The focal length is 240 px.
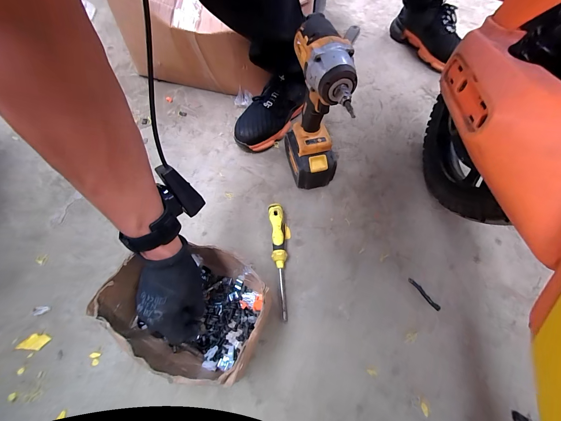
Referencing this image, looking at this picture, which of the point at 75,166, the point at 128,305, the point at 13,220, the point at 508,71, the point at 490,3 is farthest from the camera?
the point at 490,3

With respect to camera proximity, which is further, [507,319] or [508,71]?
[507,319]

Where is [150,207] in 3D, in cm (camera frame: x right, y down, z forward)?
(-14.0, -0.4, 26.3)

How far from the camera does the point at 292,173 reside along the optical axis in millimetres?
522

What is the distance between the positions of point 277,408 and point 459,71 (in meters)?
0.514

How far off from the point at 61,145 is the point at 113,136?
3.7cm

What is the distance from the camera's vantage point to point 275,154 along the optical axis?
55.9 centimetres

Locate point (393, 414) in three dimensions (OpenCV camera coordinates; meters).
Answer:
(0.155, 0.278, 0.334)

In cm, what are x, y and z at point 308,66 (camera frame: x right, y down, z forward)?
(3.5, -18.3, 31.0)

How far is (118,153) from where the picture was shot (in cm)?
21.8

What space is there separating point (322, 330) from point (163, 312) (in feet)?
0.771

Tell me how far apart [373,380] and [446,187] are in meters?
0.339

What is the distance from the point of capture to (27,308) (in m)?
0.399

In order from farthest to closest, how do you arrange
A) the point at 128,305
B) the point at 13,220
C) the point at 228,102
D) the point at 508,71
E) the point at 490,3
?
the point at 490,3
the point at 228,102
the point at 13,220
the point at 128,305
the point at 508,71

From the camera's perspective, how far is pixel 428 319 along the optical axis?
1.279 feet

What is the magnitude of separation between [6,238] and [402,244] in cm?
74.2

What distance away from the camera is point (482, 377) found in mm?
357

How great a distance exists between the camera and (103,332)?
38.3 cm

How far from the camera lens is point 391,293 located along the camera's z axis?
411mm

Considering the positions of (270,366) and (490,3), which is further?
(490,3)

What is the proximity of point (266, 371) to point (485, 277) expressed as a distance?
397mm

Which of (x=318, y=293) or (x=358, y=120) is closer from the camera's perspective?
(x=318, y=293)

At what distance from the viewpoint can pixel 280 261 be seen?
41.9 cm
